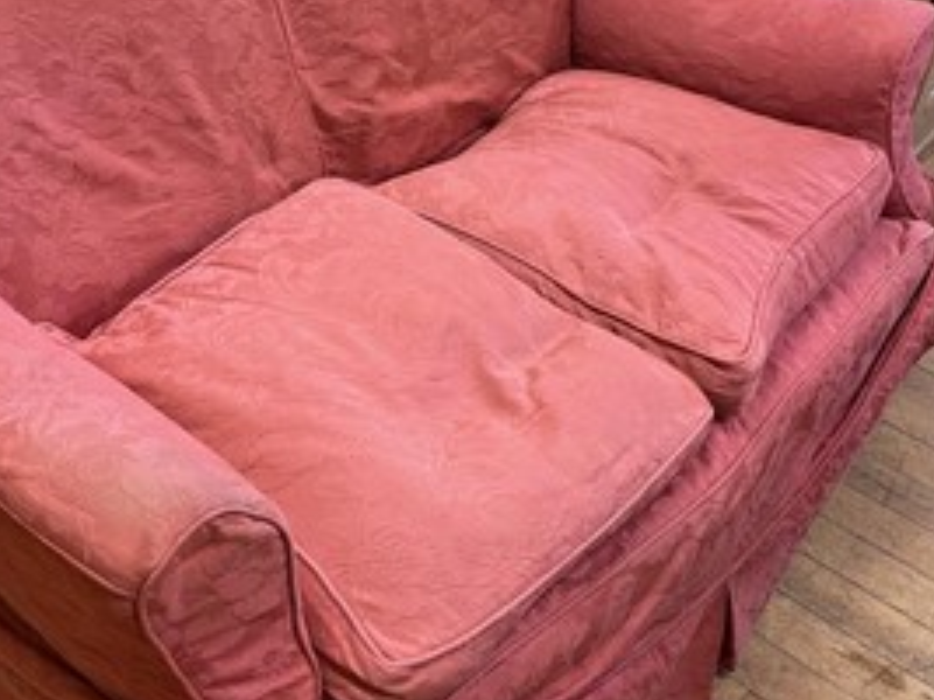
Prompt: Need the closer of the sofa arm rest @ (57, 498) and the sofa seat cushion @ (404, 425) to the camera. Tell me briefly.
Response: The sofa arm rest is closer.

